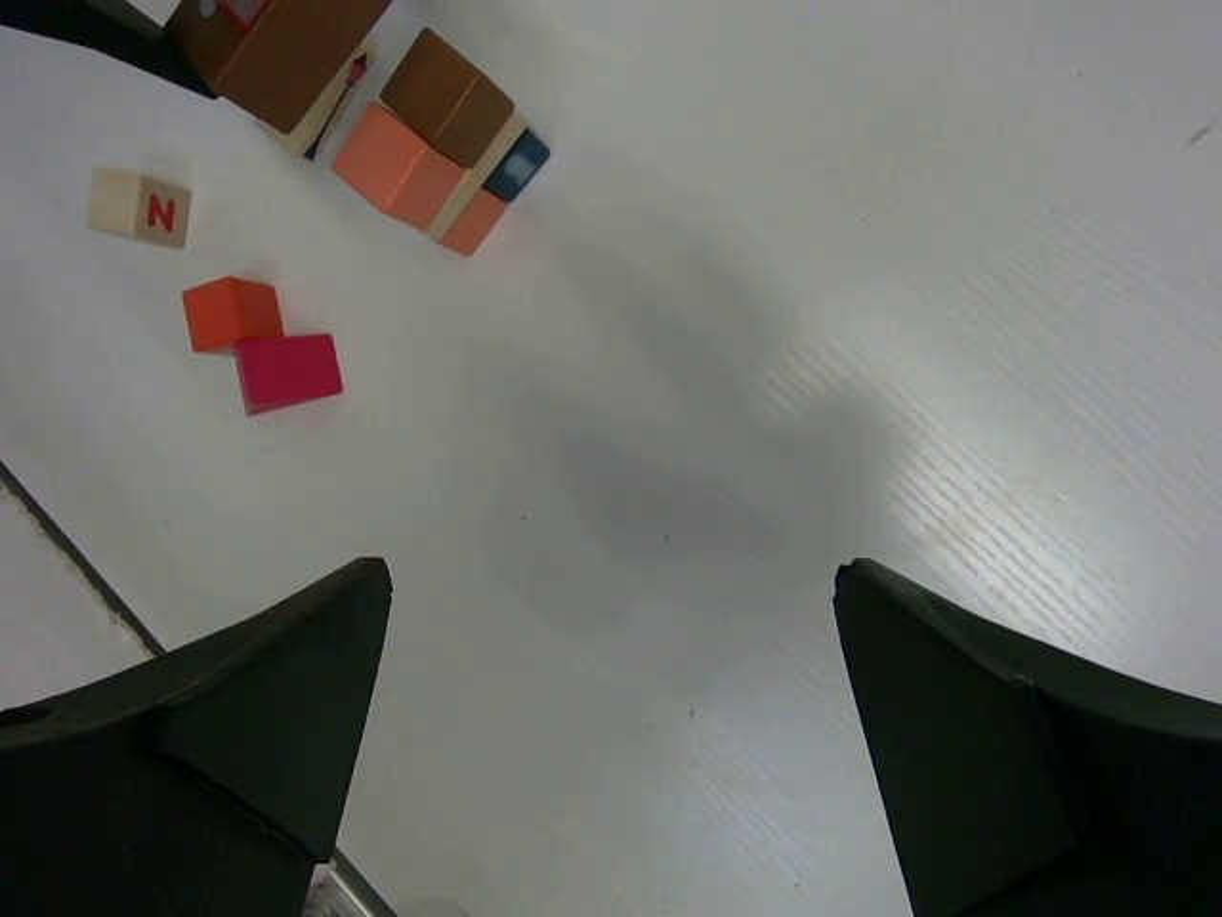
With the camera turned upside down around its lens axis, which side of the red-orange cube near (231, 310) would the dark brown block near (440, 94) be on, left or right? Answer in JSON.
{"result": "left"}

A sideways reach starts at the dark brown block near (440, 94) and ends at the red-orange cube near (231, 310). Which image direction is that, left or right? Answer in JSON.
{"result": "left"}

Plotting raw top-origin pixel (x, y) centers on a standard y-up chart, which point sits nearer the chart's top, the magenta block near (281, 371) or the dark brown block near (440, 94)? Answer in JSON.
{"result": "the magenta block"}

